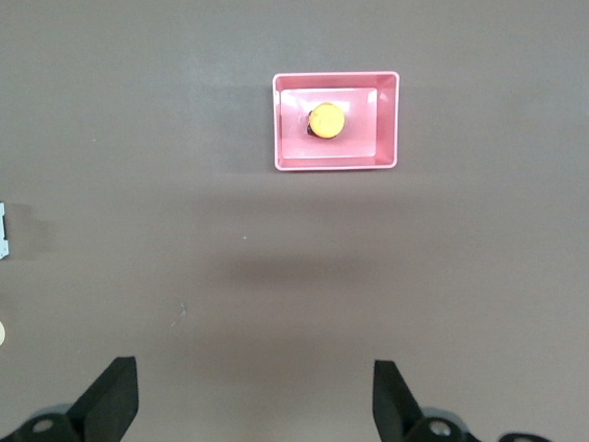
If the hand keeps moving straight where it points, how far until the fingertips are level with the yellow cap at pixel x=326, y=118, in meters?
about 0.304 meters

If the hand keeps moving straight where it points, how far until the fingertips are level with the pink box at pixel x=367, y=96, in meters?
about 0.382 meters

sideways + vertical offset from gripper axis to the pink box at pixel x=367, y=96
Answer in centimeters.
right: 12.1 centimeters / up: 18.2 centimeters

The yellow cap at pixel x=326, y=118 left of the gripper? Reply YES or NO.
NO

